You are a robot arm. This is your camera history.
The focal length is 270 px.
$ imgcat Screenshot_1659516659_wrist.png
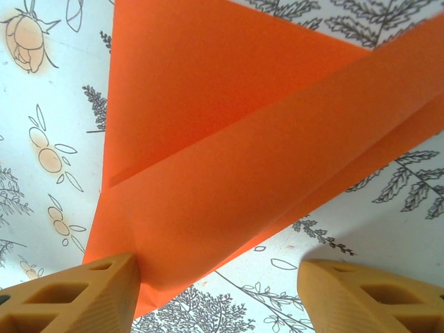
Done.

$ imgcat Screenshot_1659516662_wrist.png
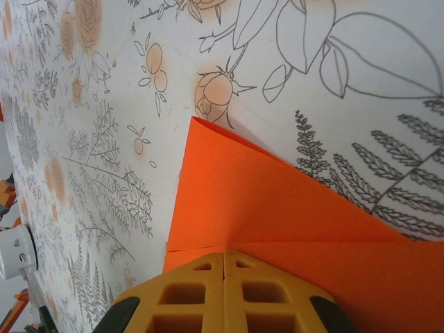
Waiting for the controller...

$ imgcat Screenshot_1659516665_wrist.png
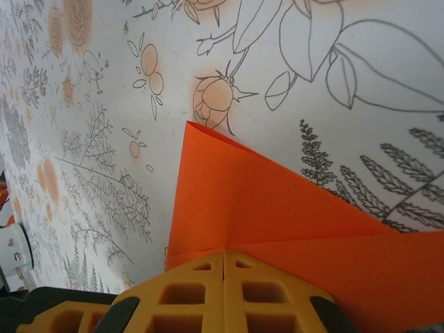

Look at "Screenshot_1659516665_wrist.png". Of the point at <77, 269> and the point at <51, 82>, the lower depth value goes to the point at <51, 82>.
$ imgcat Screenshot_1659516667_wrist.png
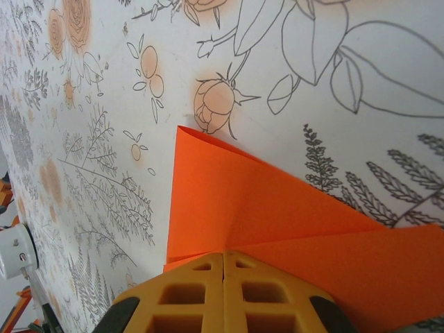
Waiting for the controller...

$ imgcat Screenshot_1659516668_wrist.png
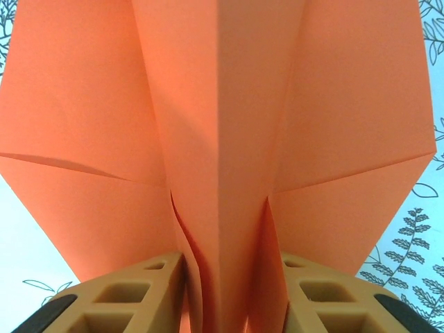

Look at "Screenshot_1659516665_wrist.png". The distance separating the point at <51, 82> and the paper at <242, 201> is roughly 19.7 cm.
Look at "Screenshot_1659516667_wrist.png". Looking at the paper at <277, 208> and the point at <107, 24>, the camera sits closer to the paper at <277, 208>.
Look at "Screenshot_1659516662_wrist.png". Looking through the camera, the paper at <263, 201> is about 7.8 cm away.
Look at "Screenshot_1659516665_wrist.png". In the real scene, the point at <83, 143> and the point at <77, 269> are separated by 14.0 cm, point to point.
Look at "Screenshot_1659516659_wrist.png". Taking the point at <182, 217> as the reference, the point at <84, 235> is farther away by 3.8 cm.
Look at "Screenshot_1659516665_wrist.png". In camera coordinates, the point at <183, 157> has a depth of 10.0 cm.
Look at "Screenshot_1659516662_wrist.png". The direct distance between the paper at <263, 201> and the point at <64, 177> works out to 22.9 cm.
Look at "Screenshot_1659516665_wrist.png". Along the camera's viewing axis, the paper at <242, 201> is 8.1 cm out.
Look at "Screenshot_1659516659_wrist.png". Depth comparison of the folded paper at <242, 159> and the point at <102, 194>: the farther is the point at <102, 194>.
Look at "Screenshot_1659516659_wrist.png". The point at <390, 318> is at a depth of 5.6 cm.
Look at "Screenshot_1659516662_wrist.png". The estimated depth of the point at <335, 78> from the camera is 6.1 cm.
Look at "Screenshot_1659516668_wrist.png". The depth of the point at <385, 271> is 9.2 cm.
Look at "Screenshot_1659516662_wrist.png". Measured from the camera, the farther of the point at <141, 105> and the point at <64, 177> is the point at <64, 177>.
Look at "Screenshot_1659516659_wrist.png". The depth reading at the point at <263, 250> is 9.1 cm.
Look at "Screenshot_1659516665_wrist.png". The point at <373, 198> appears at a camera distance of 5.8 cm.
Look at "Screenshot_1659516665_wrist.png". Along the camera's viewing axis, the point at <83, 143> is 17.8 cm out.
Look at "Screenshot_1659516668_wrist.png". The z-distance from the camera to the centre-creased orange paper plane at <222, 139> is 6.5 cm.
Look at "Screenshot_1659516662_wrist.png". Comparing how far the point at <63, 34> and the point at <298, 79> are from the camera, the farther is the point at <63, 34>.
